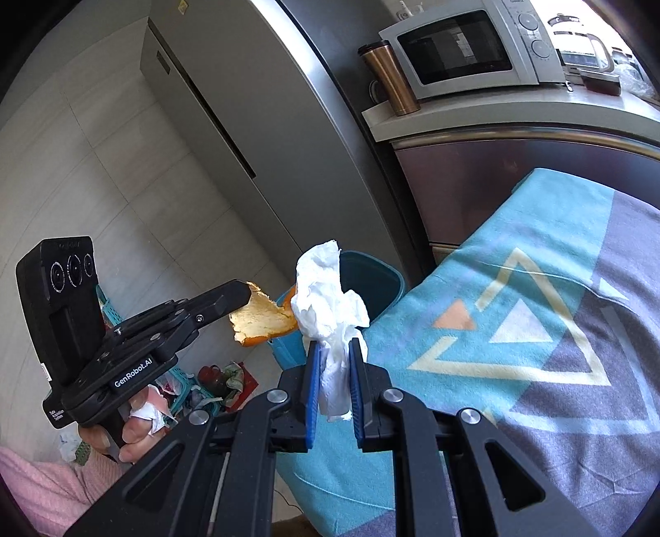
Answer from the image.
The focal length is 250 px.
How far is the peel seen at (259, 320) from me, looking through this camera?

0.178 m

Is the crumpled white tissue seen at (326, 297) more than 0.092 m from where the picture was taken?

yes

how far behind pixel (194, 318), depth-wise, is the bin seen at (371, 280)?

0.276 m

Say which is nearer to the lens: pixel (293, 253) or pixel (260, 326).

pixel (260, 326)

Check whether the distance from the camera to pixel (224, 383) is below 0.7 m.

no

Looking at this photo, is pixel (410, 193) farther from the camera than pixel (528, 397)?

yes

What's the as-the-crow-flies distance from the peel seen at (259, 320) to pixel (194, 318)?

0.051 m

